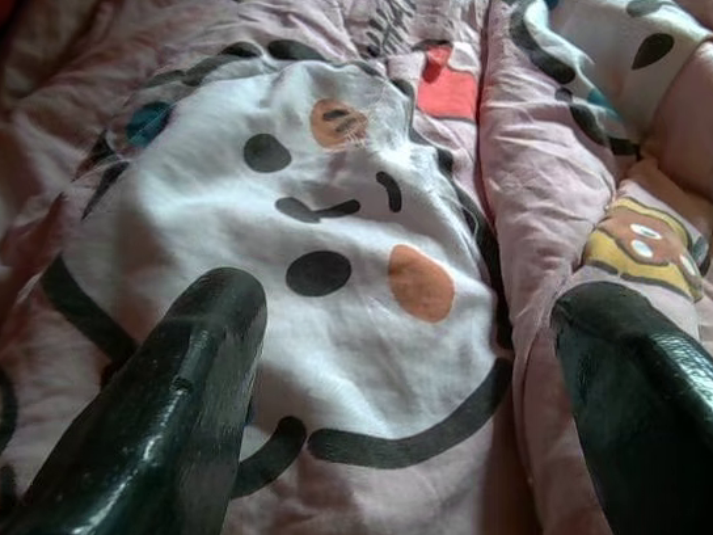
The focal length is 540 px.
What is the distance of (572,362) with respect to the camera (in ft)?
0.301

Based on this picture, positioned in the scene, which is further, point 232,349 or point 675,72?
point 675,72

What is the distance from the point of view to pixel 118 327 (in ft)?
0.558

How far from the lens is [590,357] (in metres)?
0.084

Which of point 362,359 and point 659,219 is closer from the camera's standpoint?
point 362,359

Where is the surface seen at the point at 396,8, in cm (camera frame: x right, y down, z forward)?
(2.3, -14.7, 29.8)

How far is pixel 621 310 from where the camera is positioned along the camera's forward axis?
0.266ft

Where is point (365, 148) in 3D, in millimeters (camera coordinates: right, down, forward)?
(4, -52, 230)

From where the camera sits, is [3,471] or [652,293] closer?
[3,471]

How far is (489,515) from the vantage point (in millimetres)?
163

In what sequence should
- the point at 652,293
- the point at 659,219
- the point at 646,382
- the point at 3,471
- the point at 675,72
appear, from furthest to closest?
the point at 675,72 → the point at 659,219 → the point at 652,293 → the point at 3,471 → the point at 646,382

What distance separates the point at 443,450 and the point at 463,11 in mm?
259

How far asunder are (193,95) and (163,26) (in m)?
0.078

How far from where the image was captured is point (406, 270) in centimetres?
20.3

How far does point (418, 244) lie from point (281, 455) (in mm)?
96

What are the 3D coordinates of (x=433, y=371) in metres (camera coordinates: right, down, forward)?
(0.027, 0.037, 0.185)

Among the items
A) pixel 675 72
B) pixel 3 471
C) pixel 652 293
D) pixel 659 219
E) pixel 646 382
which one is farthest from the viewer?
pixel 675 72

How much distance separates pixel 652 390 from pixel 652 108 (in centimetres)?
26.0

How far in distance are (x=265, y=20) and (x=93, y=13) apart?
0.121m

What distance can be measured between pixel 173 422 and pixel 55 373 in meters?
0.134

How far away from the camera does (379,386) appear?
0.179 meters

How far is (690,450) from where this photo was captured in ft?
0.194

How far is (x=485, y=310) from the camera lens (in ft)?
0.661
